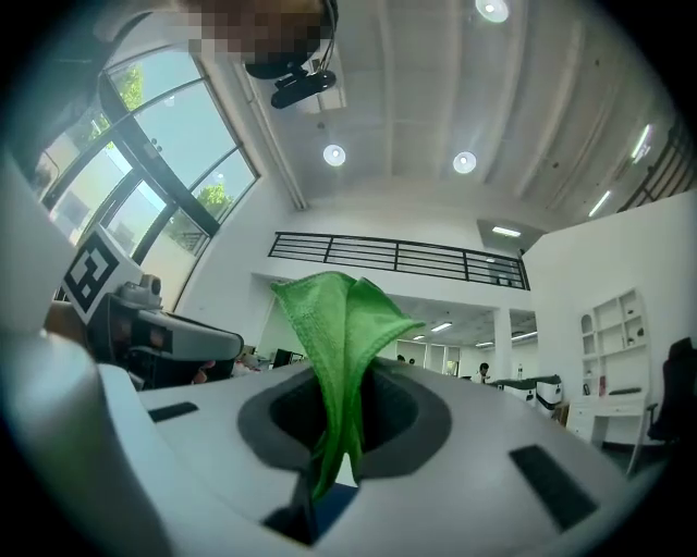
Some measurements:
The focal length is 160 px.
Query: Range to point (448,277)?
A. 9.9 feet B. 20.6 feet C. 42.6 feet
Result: A
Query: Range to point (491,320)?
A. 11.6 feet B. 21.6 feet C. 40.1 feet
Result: A
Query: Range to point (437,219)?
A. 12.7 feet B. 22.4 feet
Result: A
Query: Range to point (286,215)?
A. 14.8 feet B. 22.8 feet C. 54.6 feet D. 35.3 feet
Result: A
